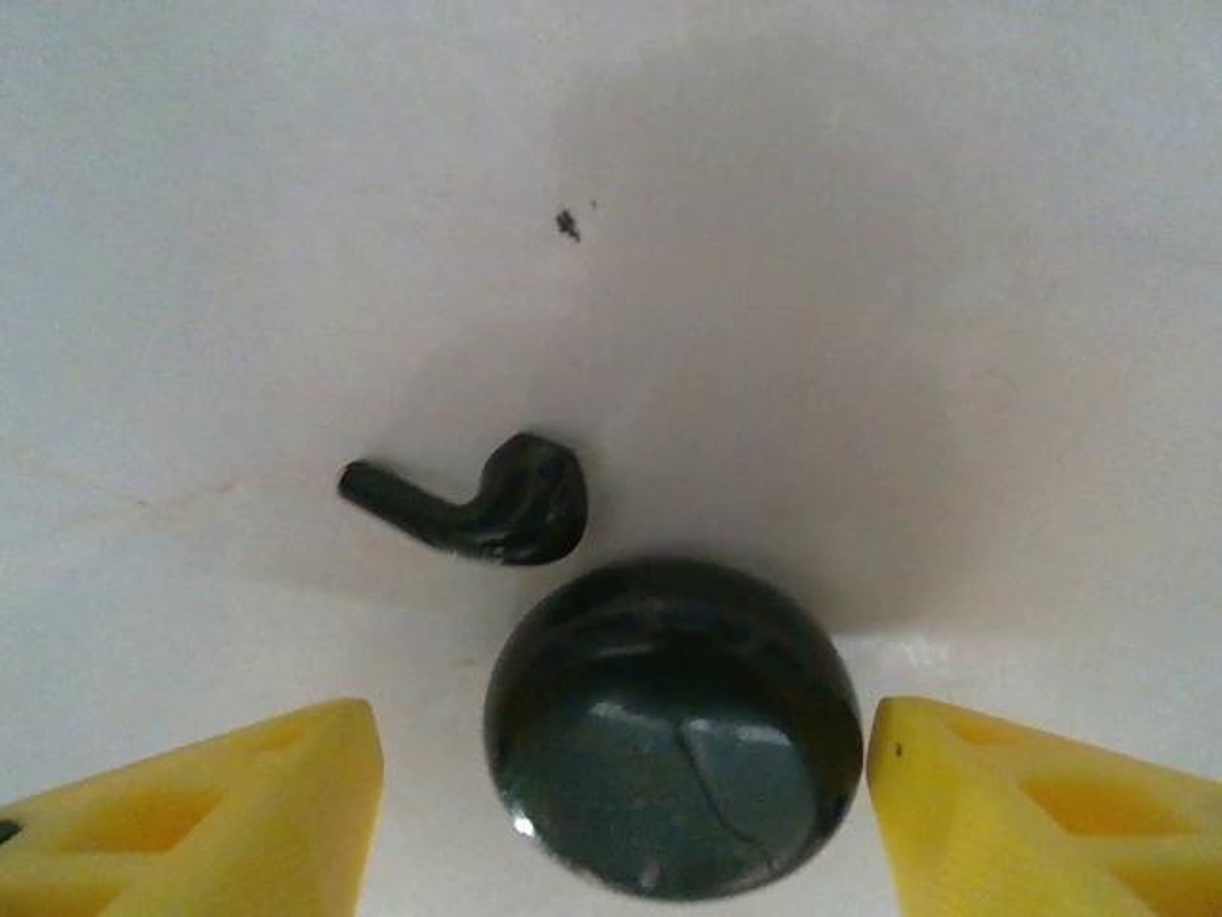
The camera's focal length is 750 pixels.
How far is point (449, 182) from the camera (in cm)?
8.7
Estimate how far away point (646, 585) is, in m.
0.092
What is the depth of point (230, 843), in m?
0.062
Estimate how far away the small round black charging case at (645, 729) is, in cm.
9.2
